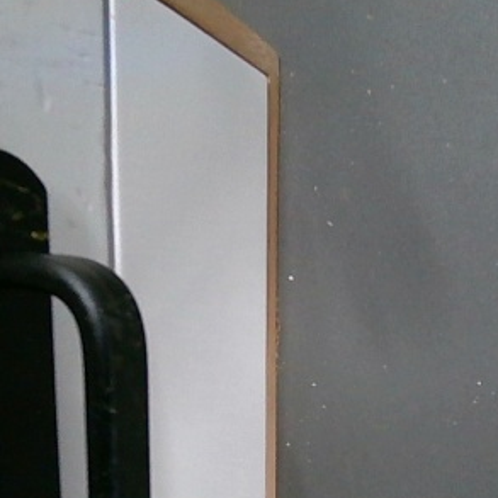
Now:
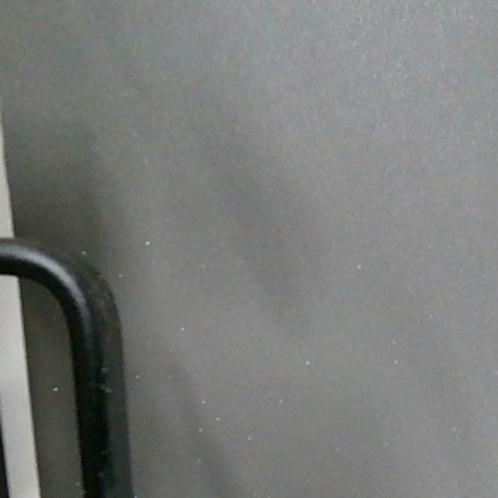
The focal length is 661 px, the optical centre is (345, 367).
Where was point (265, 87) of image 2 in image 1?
out of view
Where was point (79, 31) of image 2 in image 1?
out of view
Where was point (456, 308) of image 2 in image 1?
out of view
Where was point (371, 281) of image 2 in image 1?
out of view
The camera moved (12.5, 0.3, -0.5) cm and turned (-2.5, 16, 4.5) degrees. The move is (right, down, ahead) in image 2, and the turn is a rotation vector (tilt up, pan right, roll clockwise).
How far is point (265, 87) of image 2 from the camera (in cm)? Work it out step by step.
In image 1: out of view, so can't triangulate
Depth by eye ≈ 26.1 cm
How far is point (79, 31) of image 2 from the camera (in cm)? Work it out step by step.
In image 1: out of view, so can't triangulate
Depth by eye ≈ 25.7 cm
